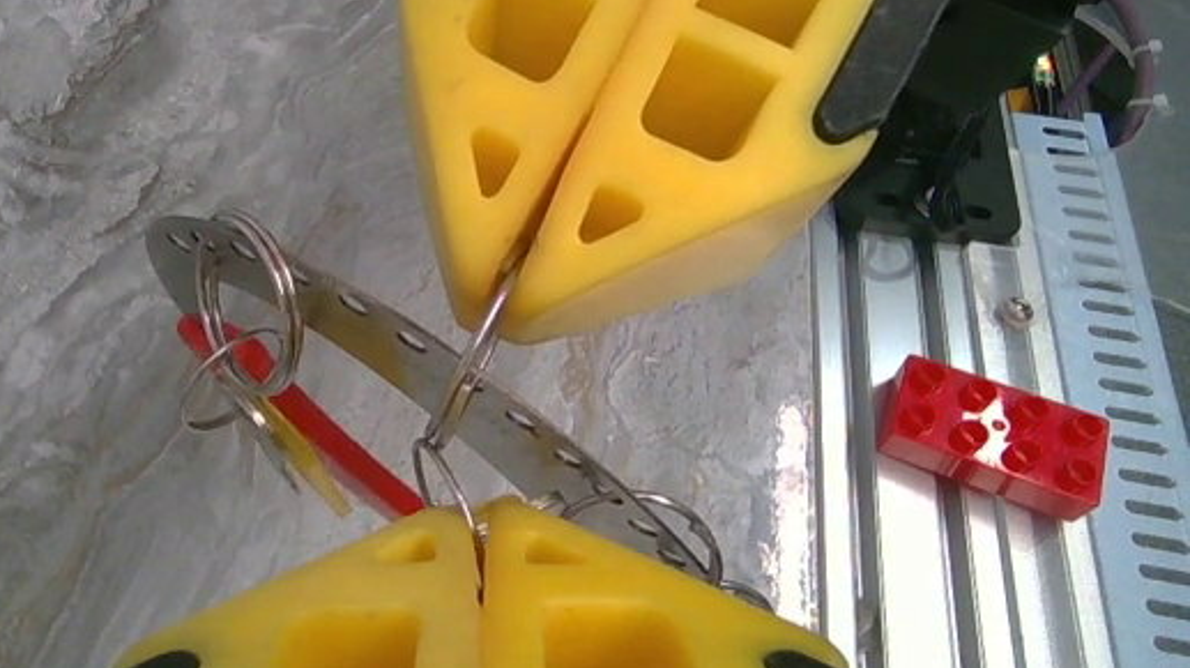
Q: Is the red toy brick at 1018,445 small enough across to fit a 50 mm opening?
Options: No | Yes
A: Yes
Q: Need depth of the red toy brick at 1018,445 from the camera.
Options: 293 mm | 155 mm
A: 293 mm
